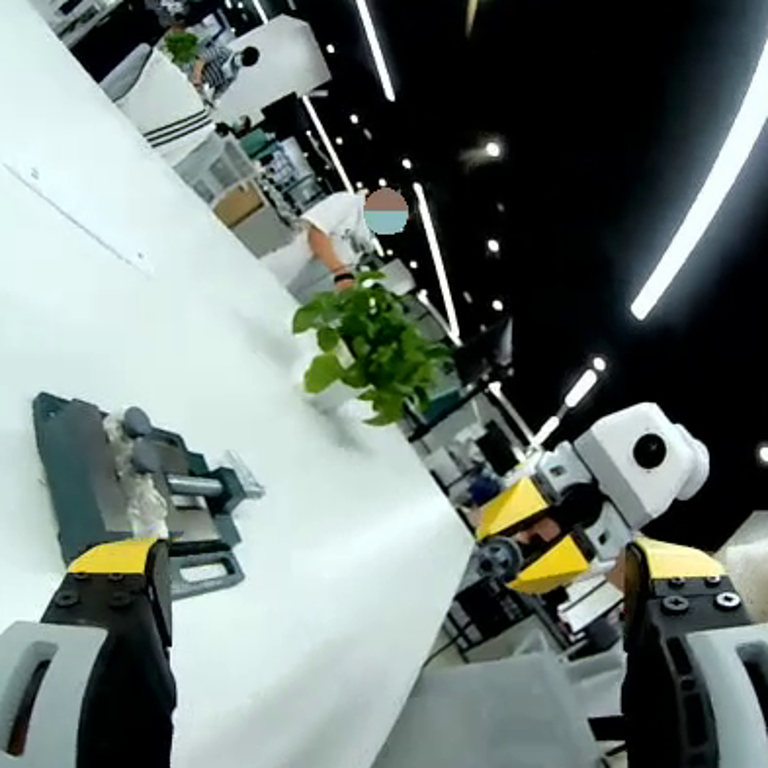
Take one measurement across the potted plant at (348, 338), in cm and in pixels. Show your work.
Real size ≈ 28.8 cm
Endpoints: (311, 298), (408, 403)
Size in pixels = sqrt((408 - 311)^2 + (403 - 298)^2) = 143 px
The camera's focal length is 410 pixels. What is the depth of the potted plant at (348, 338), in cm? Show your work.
Distance = focal length * real size / size in pixels = 410 * 28.8 / 143 = 82.6 cm
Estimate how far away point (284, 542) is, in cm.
38.2
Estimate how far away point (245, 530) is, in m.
0.33
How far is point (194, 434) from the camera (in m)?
0.36
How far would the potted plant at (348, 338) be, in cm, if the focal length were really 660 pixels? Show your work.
Distance = focal length * real size / size in pixels = 660 * 28.8 / 143 = 132.9 cm
